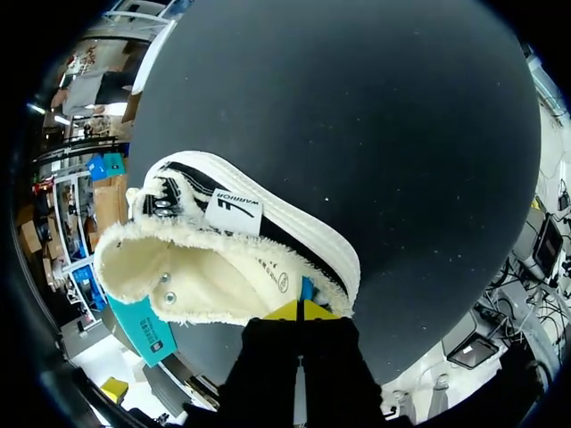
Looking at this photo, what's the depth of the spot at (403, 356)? Looks like 13.3 centimetres.
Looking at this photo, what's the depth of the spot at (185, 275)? Looks like 12.6 centimetres.
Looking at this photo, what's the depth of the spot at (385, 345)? Looks like 13.9 centimetres.
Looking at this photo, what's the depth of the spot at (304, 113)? Looks like 12.5 centimetres.
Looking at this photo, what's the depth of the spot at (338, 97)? Looks like 11.1 centimetres.
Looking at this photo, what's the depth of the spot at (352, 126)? Looks like 11.3 centimetres.
